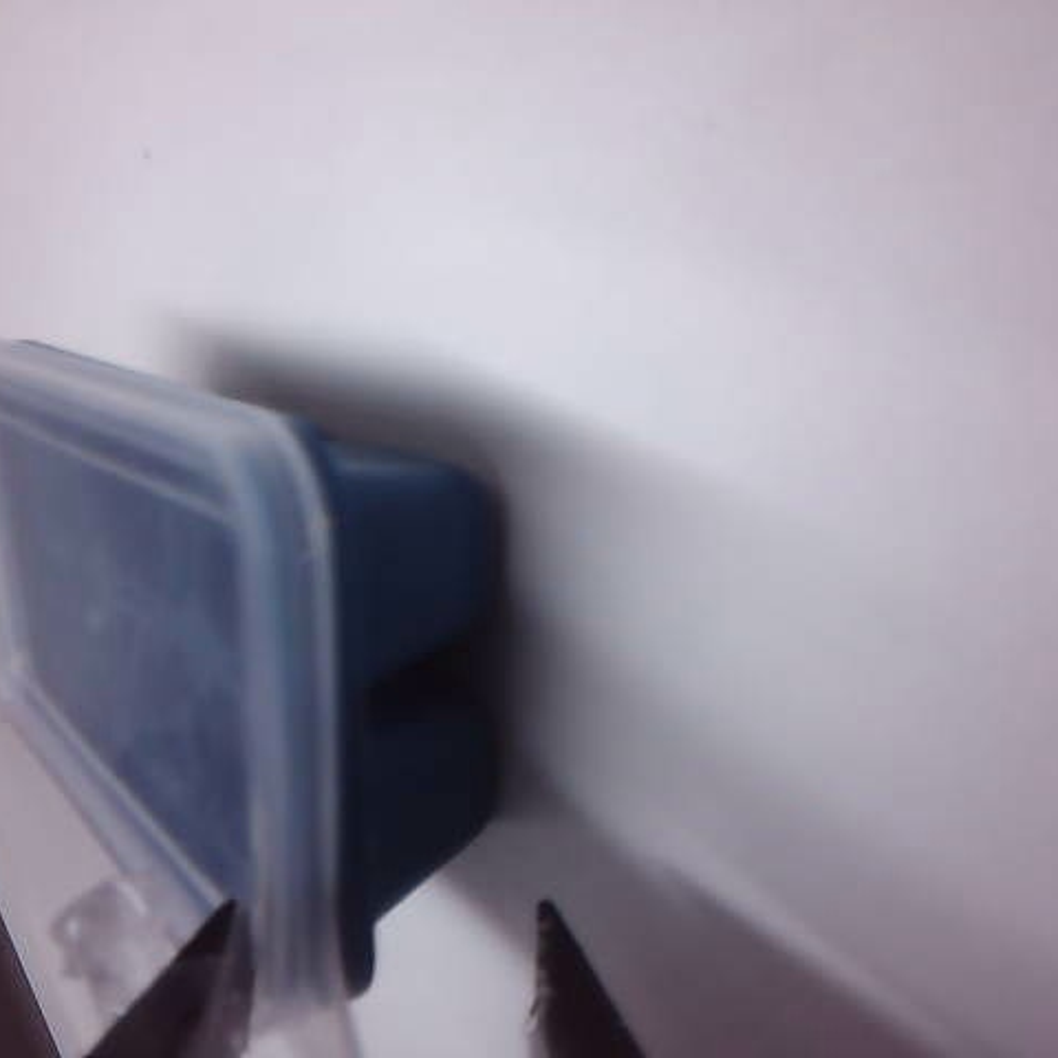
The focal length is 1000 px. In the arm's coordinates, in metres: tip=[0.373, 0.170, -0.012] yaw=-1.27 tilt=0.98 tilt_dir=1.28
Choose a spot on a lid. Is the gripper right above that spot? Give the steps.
Lid: at (148, 519)
Where the gripper would land: (621, 841)
Offset right in the image ≈ -0.043 m
Offset up in the image ≈ 0.035 m
Image right, in the arm's axes = (cos(yaw), sin(yaw)) = (cos(-1.27), sin(-1.27)) = (0.296, -0.955)
Image up, in the arm's axes = (-sin(yaw), cos(yaw)) = (0.955, 0.296)
Move = offset right · image right + offset up · image up = -0.043 · (0.296, -0.955) + 0.035 · (0.955, 0.296) = (0.021, 0.051) m
Goal = tip + move = (0.373, 0.170) + (0.021, 0.051) = (0.394, 0.221) m
Distance to move = √(0.021² + 0.051²) = 0.055 m
Lined up (within 0.02 m)? 0.055 ≥ 0.02, so no
